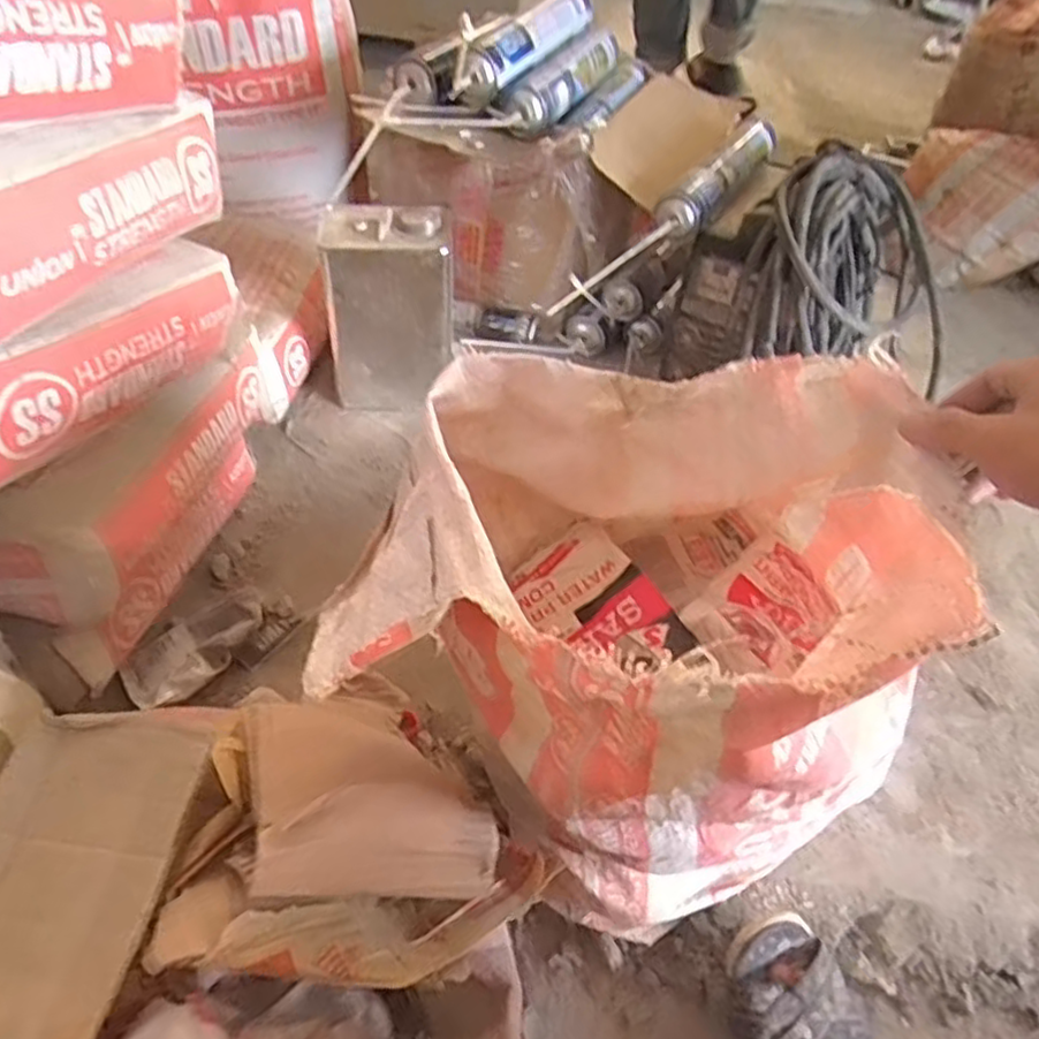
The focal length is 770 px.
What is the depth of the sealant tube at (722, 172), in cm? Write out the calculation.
Edges: (661, 227), (771, 125)
Actual size ≈ 20.8 cm
Apparent size = √((771 − 661)² + (227 − 125)²) = 150 px
Depth = focal length × actual size / apparent size = 770 × 20.8 / 150 = 106.8 cm
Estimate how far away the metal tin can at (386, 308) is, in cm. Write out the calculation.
Edges: (383, 206), (390, 410)
Actual size ≈ 26.6 cm
Apparent size = √((390 − 383)² + (410 − 206)²) = 204 px
Depth = focal length × actual size / apparent size = 770 × 26.6 / 204 = 100.4 cm
